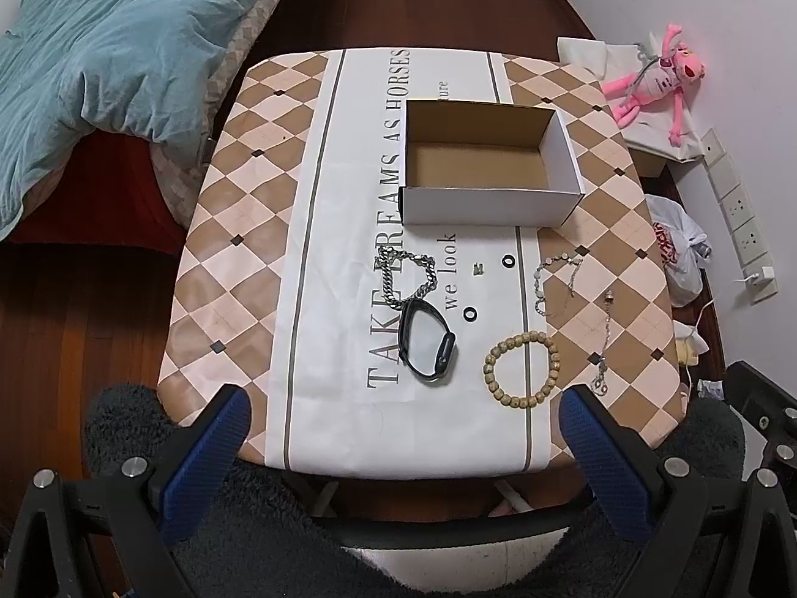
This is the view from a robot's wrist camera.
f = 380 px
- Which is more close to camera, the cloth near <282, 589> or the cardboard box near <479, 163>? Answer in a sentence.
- In this photo, of the cloth near <282, 589> and the cardboard box near <479, 163>, the one closer to the camera is the cloth.
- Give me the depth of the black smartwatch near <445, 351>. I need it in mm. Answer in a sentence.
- The distance between the lens and the black smartwatch near <445, 351> is 328 mm.
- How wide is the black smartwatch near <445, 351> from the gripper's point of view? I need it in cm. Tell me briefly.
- The black smartwatch near <445, 351> measures 5 cm across.
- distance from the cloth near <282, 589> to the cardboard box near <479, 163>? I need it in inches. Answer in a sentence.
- The distance of the cloth near <282, 589> from the cardboard box near <479, 163> is about 18 in.
